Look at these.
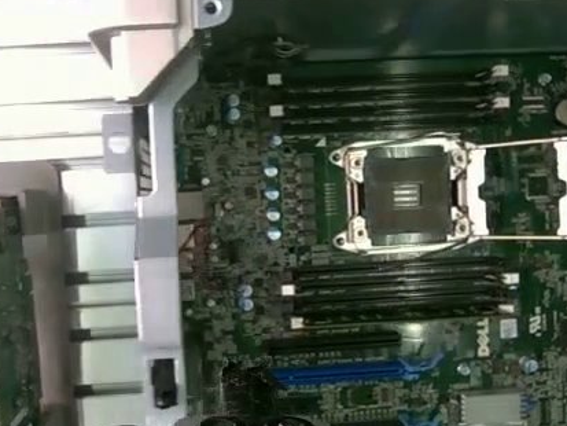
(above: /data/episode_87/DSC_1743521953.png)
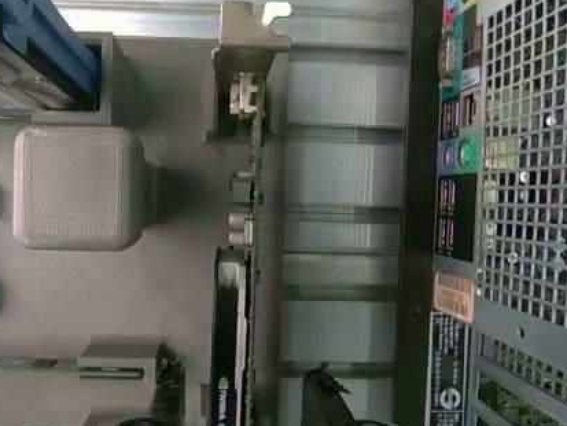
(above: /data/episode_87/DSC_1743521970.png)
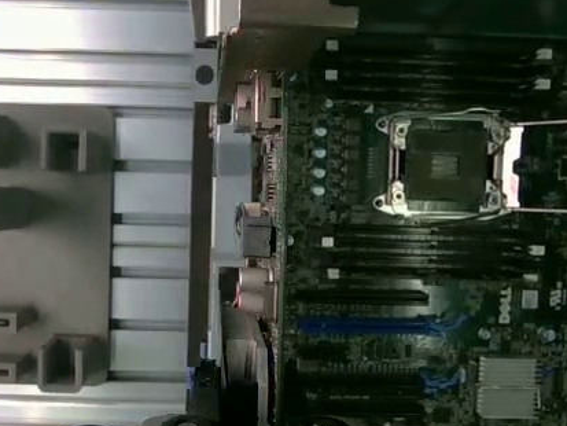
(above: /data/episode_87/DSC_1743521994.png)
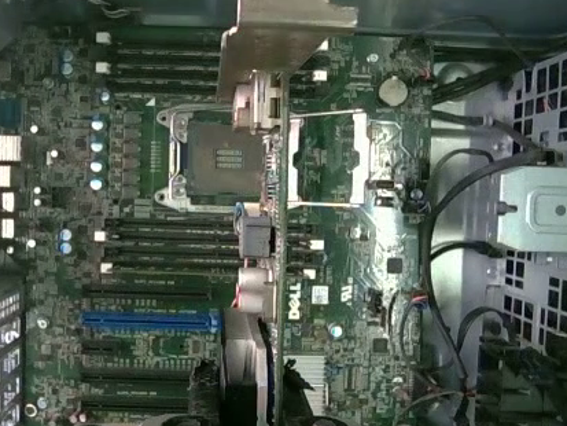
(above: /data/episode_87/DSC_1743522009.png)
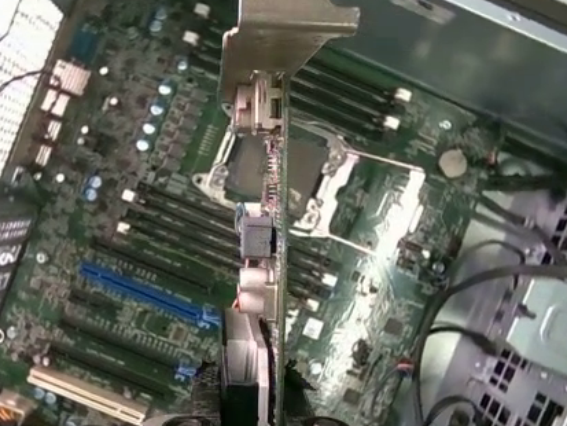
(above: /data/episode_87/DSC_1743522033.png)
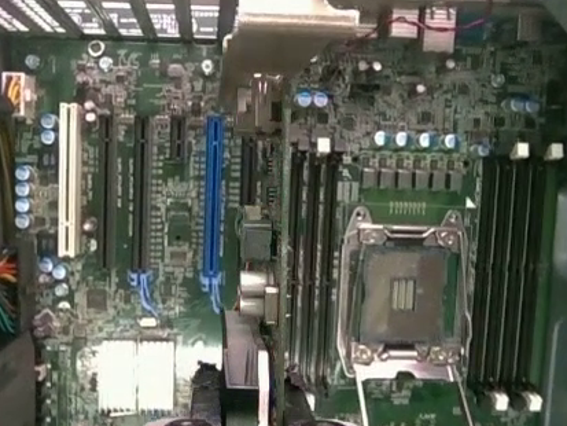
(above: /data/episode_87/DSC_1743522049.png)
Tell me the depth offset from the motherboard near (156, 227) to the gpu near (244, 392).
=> -184 millimetres
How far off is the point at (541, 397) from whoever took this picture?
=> 349 millimetres
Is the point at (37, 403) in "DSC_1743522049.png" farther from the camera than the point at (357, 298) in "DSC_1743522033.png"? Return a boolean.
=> False
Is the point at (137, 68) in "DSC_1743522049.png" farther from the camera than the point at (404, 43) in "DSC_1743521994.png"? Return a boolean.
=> False
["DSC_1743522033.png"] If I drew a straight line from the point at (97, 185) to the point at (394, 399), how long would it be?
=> 260 millimetres
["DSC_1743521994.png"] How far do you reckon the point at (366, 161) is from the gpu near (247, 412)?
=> 286 millimetres
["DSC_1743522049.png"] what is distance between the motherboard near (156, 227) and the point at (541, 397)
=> 258 millimetres
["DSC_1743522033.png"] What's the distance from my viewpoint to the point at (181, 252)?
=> 374 millimetres
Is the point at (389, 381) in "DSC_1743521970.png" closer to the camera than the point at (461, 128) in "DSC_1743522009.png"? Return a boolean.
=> True
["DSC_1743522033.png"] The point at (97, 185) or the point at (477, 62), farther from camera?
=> The point at (97, 185)
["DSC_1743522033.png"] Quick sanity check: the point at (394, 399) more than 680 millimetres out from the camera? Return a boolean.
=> False
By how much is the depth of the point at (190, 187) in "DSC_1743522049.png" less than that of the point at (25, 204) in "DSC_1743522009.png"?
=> 48 millimetres
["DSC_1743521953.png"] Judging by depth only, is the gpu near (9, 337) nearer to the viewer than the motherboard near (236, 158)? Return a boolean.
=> True
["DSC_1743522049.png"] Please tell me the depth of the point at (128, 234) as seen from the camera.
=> 308 millimetres
